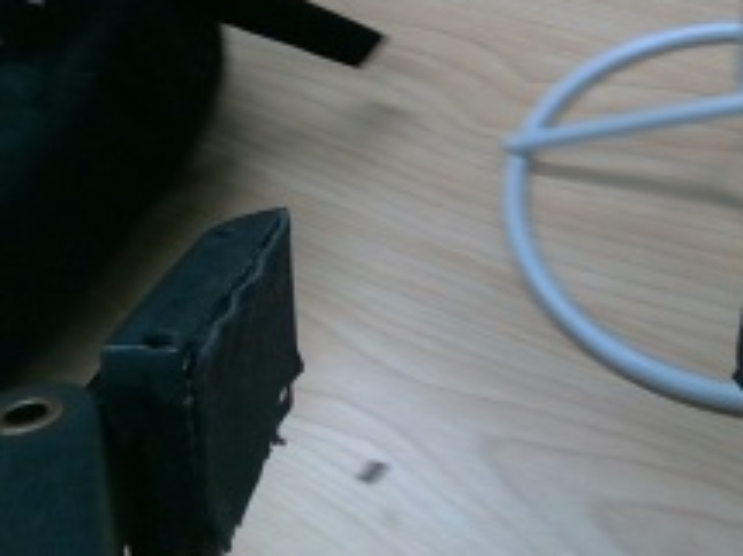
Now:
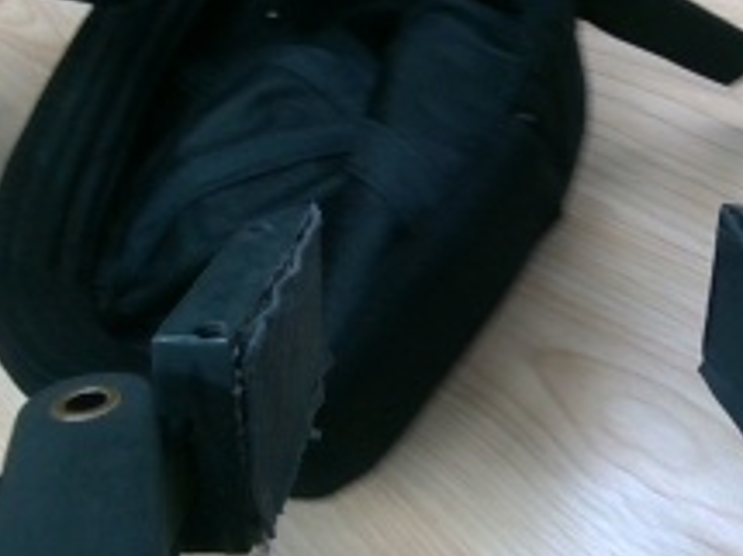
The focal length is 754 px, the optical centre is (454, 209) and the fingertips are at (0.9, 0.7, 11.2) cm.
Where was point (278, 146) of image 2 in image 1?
out of view
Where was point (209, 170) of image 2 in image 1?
out of view
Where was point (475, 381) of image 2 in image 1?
[114, 308]
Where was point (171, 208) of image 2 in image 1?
out of view
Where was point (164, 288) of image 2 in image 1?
out of view
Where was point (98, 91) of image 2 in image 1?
out of view
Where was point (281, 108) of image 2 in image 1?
out of view
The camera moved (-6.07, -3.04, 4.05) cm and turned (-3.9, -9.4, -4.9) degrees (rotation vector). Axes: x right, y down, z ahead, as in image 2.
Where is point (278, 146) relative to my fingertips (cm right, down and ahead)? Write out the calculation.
Same point in image 1: out of view, so can't triangulate
Depth ≈ 21.8 cm
Right of the camera = (x - centre x) × depth / focal length = (278 - 454) × 21.8 / 754 = -5.1 cm
Down from the camera = (y - centre y) × depth / focal length = (146 - 209) × 21.8 / 754 = -1.8 cm
Offset = (right, down, depth) - fingertips = (-5.1, -1.8, 21.8) - (0.9, 0.7, 11.2) = (-6.0, -2.5, 10.6) cm
Is that point where the fingertips would close? no
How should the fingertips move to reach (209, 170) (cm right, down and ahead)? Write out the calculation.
Same point in image 1: out of view, so can't triangulate
Depth ≈ 21.9 cm
Right of the camera = (x - centre x) × depth / focal length = (209 - 454) × 21.9 / 754 = -7.1 cm
Down from the camera = (y - centre y) × depth / focal length = (170 - 209) × 21.9 / 754 = -1.1 cm
Offset = (right, down, depth) - fingertips = (-7.1, -1.1, 21.9) - (0.9, 0.7, 11.2) = (-8.0, -1.8, 10.7) cm
Is that point where the fingertips would close? no
